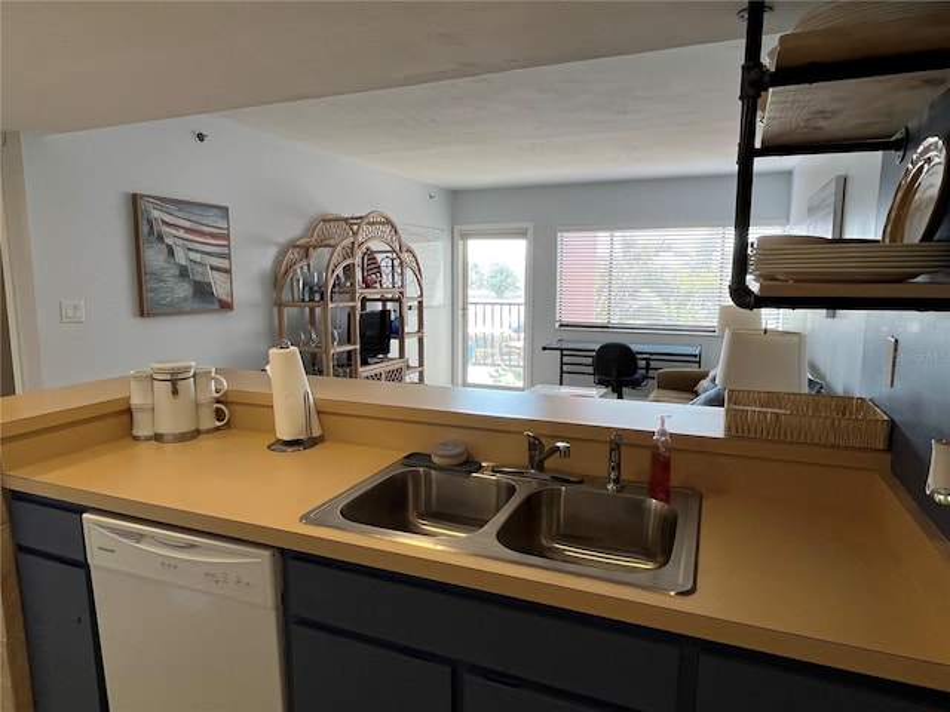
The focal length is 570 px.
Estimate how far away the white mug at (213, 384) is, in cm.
191.8
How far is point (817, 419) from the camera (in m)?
1.364
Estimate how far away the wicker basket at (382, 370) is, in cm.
487.9
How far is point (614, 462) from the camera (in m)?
1.422
